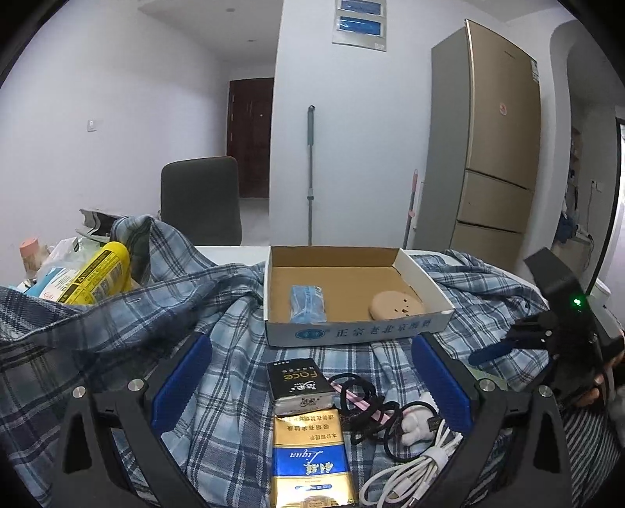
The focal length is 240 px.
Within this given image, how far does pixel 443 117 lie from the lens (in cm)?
99.0

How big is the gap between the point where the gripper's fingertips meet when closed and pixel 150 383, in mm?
89

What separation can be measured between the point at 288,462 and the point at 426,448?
0.119m

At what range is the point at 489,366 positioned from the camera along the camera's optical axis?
0.224 metres

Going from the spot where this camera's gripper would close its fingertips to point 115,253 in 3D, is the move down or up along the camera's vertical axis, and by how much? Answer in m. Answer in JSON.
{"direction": "up", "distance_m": 0.047}

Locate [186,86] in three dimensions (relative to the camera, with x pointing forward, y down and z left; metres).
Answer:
(1.933, -2.070, 1.464)

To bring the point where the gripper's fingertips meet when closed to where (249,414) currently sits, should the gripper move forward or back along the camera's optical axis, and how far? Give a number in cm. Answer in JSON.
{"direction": "forward", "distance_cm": 4.0}

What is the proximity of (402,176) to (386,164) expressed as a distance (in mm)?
128

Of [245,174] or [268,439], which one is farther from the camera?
[245,174]

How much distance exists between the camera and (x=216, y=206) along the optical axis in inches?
38.72

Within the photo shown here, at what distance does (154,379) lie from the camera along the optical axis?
0.064 meters

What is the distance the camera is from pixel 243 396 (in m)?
0.185

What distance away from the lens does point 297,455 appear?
13.4cm

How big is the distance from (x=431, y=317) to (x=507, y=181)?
3.549ft

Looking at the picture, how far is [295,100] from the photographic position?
1.148 m

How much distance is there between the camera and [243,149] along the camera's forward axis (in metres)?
3.633

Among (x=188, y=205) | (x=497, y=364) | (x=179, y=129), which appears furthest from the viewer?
(x=179, y=129)

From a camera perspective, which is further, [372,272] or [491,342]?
[372,272]

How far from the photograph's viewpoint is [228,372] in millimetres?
217

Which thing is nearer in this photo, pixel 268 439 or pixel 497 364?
pixel 268 439

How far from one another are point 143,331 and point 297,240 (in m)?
1.383

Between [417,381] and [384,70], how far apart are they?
154.3 cm

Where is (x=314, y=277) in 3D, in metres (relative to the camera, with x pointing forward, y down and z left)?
(0.390, 0.022, -0.004)

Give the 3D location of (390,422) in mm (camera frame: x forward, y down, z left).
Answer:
(150, 123, -61)

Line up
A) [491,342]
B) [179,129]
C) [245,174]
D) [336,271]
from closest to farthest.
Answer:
[491,342] → [336,271] → [179,129] → [245,174]

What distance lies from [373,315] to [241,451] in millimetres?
227

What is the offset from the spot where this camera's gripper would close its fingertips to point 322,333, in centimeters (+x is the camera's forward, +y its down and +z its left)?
(12.0, 3.9, -1.2)
